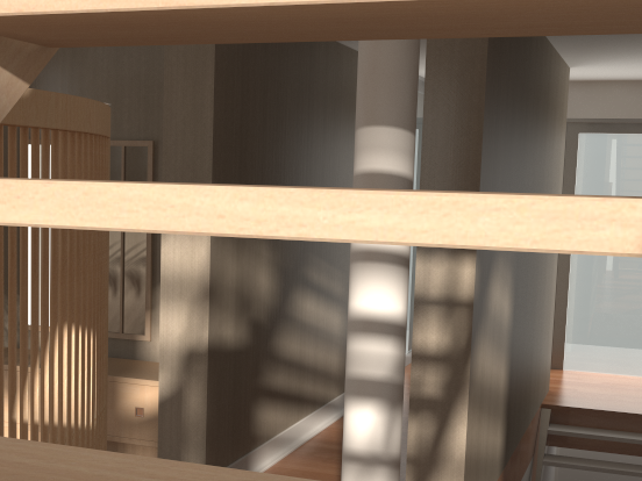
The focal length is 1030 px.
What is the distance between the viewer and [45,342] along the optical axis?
1435 mm

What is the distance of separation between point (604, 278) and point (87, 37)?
8.13 meters

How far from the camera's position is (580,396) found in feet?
25.3

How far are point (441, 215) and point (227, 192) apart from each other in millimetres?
128

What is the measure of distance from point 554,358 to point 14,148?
796 cm

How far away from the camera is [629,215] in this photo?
0.54 metres

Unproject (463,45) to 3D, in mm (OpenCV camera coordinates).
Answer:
(574, -787, 4301)

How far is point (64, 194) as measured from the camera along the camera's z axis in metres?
0.64

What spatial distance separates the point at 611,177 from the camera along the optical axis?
28.5 ft

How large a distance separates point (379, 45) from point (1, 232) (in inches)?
87.5

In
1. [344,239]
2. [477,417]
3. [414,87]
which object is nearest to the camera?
[344,239]

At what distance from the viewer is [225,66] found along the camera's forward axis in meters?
4.75

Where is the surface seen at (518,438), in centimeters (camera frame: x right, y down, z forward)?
(117, 118, 617)

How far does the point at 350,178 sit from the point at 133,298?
1.69 metres

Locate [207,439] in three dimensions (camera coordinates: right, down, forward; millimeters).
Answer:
(-529, 932, 4752)

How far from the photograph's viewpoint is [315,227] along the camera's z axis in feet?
1.95

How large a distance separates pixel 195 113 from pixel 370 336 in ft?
5.57

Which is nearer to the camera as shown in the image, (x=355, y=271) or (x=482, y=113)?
(x=355, y=271)

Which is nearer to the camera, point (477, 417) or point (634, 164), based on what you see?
point (477, 417)

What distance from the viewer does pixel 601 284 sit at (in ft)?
28.7

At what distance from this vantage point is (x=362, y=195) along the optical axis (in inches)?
23.0

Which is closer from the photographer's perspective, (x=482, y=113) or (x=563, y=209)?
(x=563, y=209)

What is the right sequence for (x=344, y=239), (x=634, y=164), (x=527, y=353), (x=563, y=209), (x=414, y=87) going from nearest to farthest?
(x=563, y=209), (x=344, y=239), (x=414, y=87), (x=527, y=353), (x=634, y=164)
